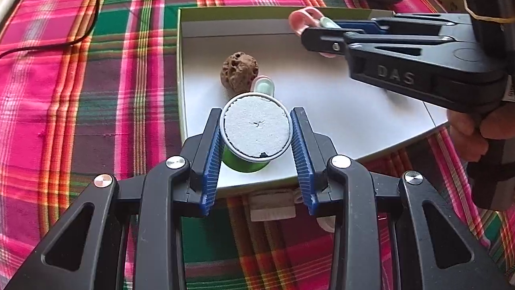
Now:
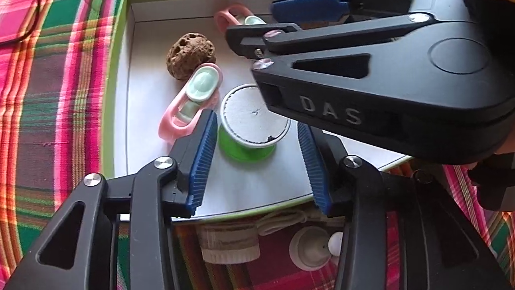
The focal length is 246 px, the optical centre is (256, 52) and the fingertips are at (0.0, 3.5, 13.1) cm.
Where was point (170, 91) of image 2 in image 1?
[222, 97]
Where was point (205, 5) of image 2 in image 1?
[247, 25]
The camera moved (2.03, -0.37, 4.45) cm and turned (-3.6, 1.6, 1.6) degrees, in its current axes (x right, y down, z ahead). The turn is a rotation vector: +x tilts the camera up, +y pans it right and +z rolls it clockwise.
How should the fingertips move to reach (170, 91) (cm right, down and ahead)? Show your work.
In image 1: (222, 97)
Lens distortion: too large to triangulate
Depth by eye ≈ 14.6 cm
Right of the camera ≈ -5.4 cm
Down from the camera ≈ 2.4 cm
From the fingertips = (right, down, depth) − fingertips = (-5.4, 2.4, 14.6) − (0.0, 3.5, 13.1) = (-5.4, -1.1, 1.5) cm
Between the fingers? no
